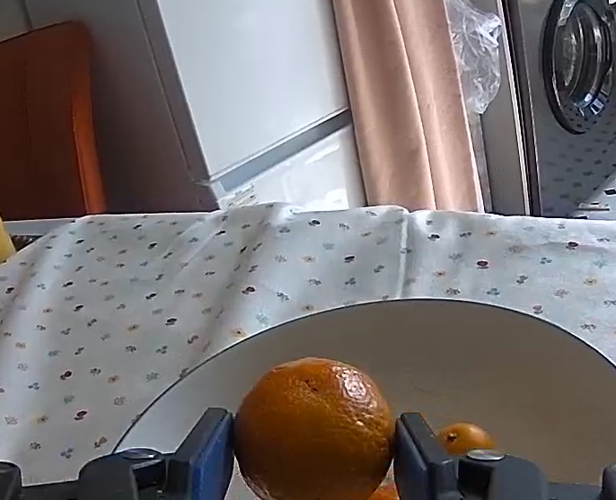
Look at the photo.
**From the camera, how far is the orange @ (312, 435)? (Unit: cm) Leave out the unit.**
12.4

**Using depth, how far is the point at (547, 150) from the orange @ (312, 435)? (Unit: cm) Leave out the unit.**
170.1

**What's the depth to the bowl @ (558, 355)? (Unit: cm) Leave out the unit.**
25.1

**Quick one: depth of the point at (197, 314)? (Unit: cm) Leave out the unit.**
40.6

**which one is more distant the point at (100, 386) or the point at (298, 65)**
point at (298, 65)

